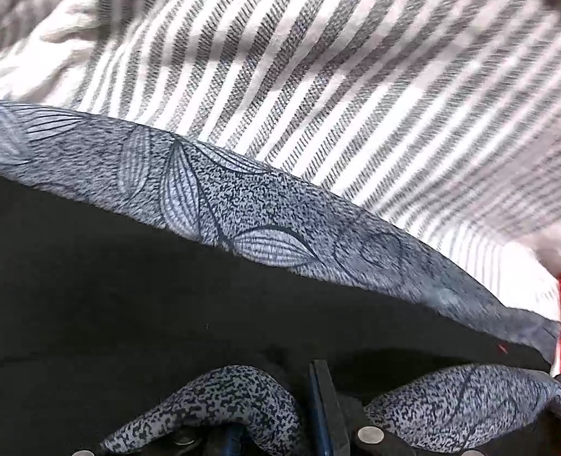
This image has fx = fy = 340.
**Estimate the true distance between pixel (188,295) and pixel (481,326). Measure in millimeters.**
195

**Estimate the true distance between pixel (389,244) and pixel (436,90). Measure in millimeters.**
90

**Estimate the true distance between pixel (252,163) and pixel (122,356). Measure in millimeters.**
110

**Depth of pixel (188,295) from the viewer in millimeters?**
142

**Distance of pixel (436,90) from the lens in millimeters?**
139

